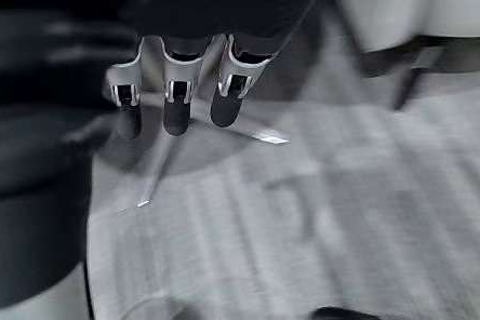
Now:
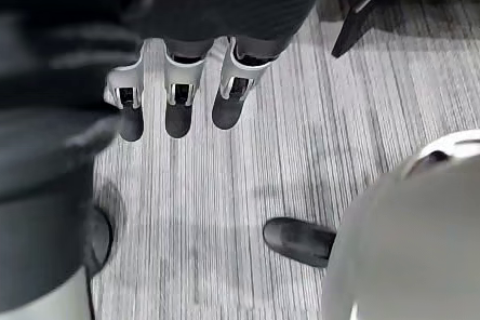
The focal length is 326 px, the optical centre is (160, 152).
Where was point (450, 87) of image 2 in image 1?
out of view
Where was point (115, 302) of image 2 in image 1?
out of view
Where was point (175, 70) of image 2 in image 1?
moved
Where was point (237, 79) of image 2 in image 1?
on the gripper
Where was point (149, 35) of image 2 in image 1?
on the gripper
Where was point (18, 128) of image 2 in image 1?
on the gripper
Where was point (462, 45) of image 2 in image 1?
out of view
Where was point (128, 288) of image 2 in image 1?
out of view
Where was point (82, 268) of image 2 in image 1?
on the gripper
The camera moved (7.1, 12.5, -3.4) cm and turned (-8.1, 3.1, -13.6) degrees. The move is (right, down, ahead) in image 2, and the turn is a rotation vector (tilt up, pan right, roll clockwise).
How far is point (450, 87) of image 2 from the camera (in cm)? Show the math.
Same point in image 1: out of view, so can't triangulate
Estimated depth ≈ 55.2 cm
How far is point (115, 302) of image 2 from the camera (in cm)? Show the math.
Same point in image 1: out of view, so can't triangulate
Estimated depth ≈ 60.4 cm
